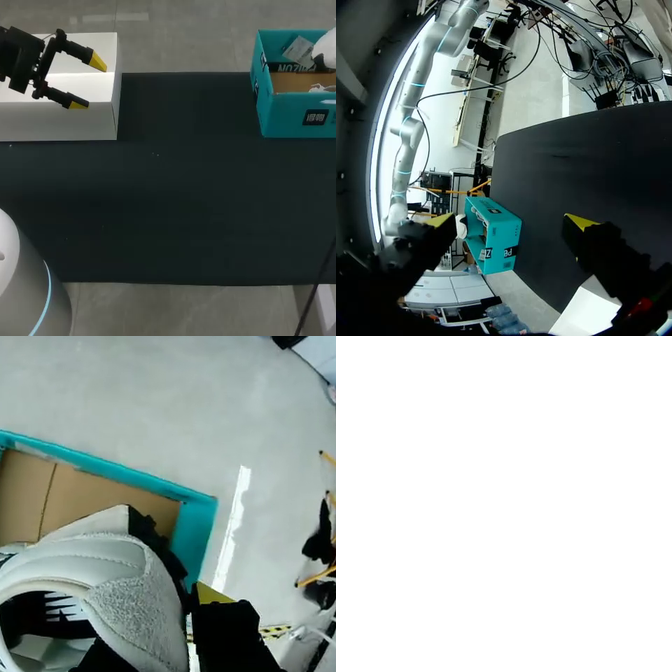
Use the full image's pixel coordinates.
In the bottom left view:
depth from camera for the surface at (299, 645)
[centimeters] 146
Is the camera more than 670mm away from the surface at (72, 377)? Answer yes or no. yes
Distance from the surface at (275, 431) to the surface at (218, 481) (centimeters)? 70
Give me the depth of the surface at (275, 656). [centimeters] 138
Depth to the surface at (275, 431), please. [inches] 54
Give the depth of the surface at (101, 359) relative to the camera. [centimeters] 109
